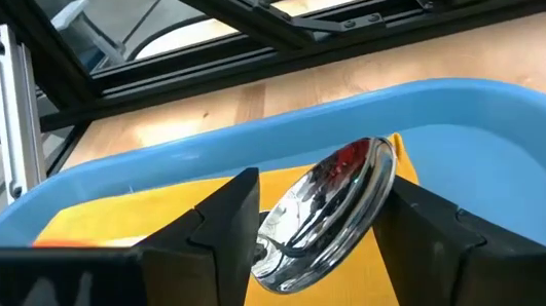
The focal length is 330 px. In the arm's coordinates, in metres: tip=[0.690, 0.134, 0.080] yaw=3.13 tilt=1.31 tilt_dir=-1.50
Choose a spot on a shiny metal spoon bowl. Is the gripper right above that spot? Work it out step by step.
Shiny metal spoon bowl: pixel (325, 205)
Going straight down, the gripper lands at: (345, 271)
Gap right in the image ≈ 0.004 m
Gap up in the image ≈ -0.018 m (measured in the arm's xy plane; from this camera angle, the point appears above the landing spot)
Image right, in the arm's axes = (cos(yaw), sin(yaw)) = (cos(3.13), sin(3.13)) = (-1.000, 0.012)
Image up, in the arm's axes = (-sin(yaw), cos(yaw)) = (-0.012, -1.000)
Move = gap right · image right + gap up · image up = 0.004 · (-1.000, 0.012) + (-0.018) · (-0.012, -1.000) = (-0.004, 0.018) m
New position = tip + move = (0.690, 0.134) + (-0.004, 0.018) = (0.686, 0.152) m
Length of the move = √((-0.004)² + 0.018²) = 0.018 m
Lined up (within 0.02 m)? 0.018 < 0.02, so yes
